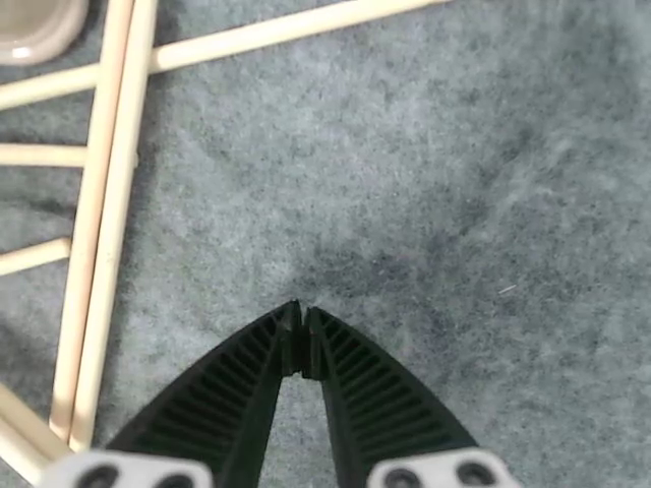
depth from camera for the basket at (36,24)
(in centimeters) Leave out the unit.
11.5
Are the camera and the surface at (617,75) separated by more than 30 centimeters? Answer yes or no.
No.
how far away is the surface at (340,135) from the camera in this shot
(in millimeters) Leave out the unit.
128
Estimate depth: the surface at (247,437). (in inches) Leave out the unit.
3.3
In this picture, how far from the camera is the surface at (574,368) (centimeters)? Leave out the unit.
13.4
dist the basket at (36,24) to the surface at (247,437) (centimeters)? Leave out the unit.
11.3
